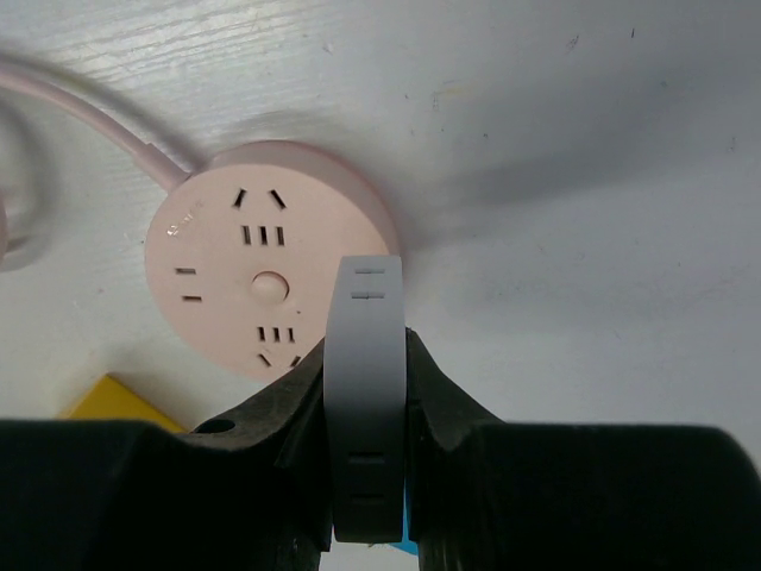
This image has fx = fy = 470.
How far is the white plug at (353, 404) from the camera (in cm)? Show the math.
True size ~ 1.6 cm
Edges: (323, 406), (407, 402)
Size in the image = sqrt((407 - 323)**2 + (406 - 402)**2) = 84 px
Depth = focal length * true size / size in the image = 470 * 1.6 / 84 = 9.0 cm
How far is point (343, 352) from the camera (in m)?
0.097
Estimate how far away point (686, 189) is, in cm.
18.5
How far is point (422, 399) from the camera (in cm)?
9.0
